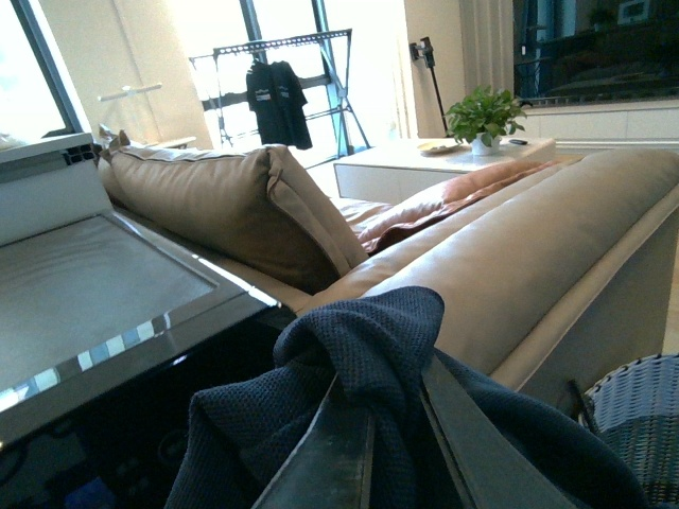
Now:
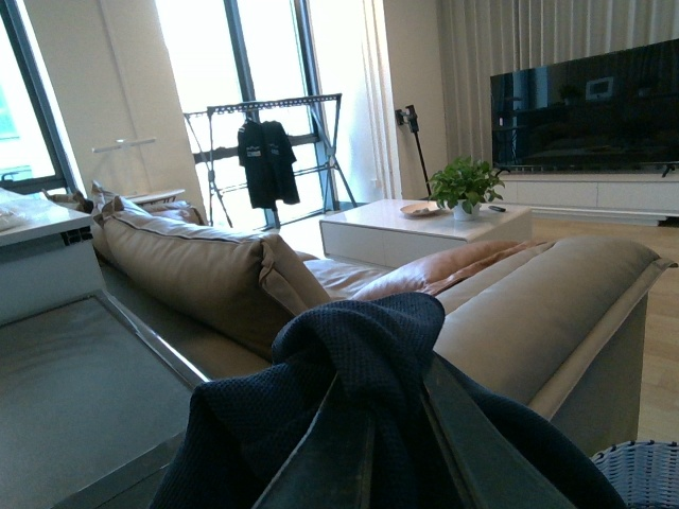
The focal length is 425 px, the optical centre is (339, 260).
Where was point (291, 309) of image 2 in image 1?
[302, 222]
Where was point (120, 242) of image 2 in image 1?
[128, 174]
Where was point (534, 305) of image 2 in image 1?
[559, 212]
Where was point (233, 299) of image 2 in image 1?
[242, 215]
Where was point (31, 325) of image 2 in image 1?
[38, 240]
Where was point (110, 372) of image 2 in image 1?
[113, 268]
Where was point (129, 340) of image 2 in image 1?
[133, 243]
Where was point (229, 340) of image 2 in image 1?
[242, 263]
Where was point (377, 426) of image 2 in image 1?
on the gripper
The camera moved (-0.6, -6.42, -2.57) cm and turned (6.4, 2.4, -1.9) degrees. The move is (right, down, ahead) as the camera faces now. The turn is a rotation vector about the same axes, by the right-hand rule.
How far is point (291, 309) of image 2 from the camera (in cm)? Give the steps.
In image 1: (302, 222)
Lens distortion: small
With the camera's turn undone = (302, 222) rotated by (-6.4, -2.4, 1.9) degrees = (285, 268)
Parallax in y = 268 − 309 = -41 px
Pixels from centre = 268 − 260 = 8 px
Depth = (focal length × move down − pixels from centre × move ahead) / parallax = (425 × (-6.42) − 8 × (-2.57)) / (-41) = (-2728.5 − (-20.56)) / (-41) = -2707.94 / (-41) = 66.0 cm
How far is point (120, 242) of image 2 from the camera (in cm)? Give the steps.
In image 1: (128, 174)
Lens distortion: small
With the camera's turn undone = (128, 174) rotated by (-6.4, -2.4, 1.9) degrees = (111, 214)
Parallax in y = 214 − 242 = -28 px
Pixels from centre = 214 − 260 = -46 px
Depth = (focal length × move down − pixels from centre × move ahead) / parallax = (425 × (-6.42) − (-46) × (-2.57)) / (-28) = (-2728.5 − 118.22) / (-28) = -2846.72 / (-28) = 101.7 cm
